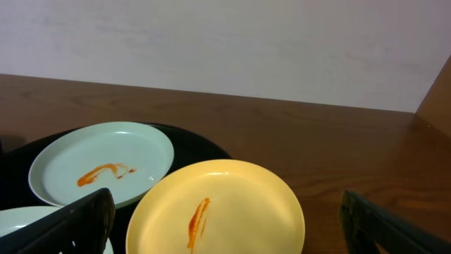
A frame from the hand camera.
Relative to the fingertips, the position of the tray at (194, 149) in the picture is higher.
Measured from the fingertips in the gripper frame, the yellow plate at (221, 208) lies 0.3cm to the left, 13.4cm down and 13.8cm forward.
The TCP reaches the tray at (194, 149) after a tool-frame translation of 5.0cm to the left, 12.3cm down and 26.0cm forward.
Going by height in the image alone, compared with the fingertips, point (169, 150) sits higher.
